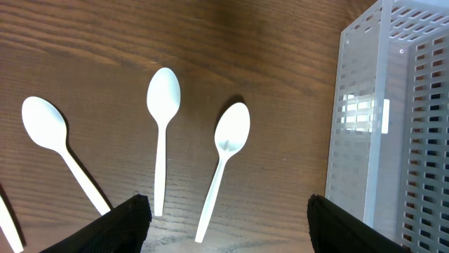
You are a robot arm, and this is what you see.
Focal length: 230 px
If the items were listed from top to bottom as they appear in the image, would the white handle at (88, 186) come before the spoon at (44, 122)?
no
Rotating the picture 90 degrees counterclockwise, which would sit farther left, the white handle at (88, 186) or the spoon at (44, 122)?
the spoon
